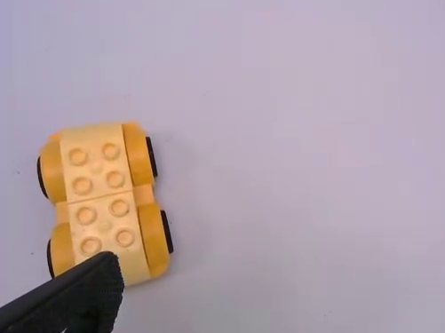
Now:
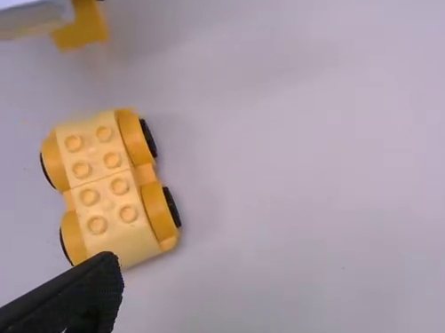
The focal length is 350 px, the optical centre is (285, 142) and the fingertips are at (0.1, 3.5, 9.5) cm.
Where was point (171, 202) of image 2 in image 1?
[167, 226]
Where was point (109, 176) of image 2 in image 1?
[110, 196]
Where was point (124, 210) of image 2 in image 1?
[121, 234]
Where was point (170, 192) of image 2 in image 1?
[166, 216]
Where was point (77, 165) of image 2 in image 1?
[78, 180]
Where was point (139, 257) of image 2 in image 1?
[130, 281]
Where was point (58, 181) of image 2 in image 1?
[52, 191]
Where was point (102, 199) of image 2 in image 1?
[100, 219]
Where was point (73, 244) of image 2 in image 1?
[61, 260]
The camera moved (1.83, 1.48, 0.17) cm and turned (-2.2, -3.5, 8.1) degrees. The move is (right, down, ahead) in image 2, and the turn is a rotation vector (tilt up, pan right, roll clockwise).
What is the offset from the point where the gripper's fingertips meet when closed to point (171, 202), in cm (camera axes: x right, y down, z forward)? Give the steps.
Same point in image 1: (167, 226)
Lens distortion: small
With the camera's turn undone = (167, 226) rotated by (2.2, 3.5, -8.1) degrees = (203, 224)
Disparity in x = 203 − 171 = 32 px
Pixels from centre = 203 − 285 = -82 px
Depth = (focal length × move right − pixels from centre × move ahead) / disparity = (350 × 1.83 − (-82) × 0.17) / 32 = (640.5 − (-13.94)) / 32 = 654.44 / 32 = 20.5 cm
Right of the camera = (x − centre x) × depth / focal length = (171 − 285) × 20.5 / 350 = -6.7 cm
Down from the camera = (y − centre y) × depth / focal length = (202 − 142) × 20.5 / 350 = 3.5 cm
Offset = (right, down, depth) − fingertips = (-6.7, 3.5, 20.5) − (0.1, 3.5, 9.5) = (-6.8, 0.0, 11.0) cm
Between the fingers? no
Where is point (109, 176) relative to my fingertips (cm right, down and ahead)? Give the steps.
Same point in image 1: (110, 196)
Lens distortion: small
With the camera's turn undone = (110, 196) rotated by (2.2, 3.5, -8.1) degrees = (145, 203)
Disparity in x = 145 − 109 = 36 px
Pixels from centre = 145 − 285 = -140 px
Depth = (focal length × move right − pixels from centre × move ahead) / disparity = (350 × 1.83 − (-140) × 0.17) / 36 = (640.5 − (-23.8)) / 36 = 664.3 / 36 = 18.5 cm
Right of the camera = (x − centre x) × depth / focal length = (109 − 285) × 18.5 / 350 = -9.3 cm
Down from the camera = (y − centre y) × depth / focal length = (176 − 142) × 18.5 / 350 = 1.8 cm
Offset = (right, down, depth) − fingertips = (-9.3, 1.8, 18.5) − (0.1, 3.5, 9.5) = (-9.4, -1.7, 9.0) cm
Between the fingers? no
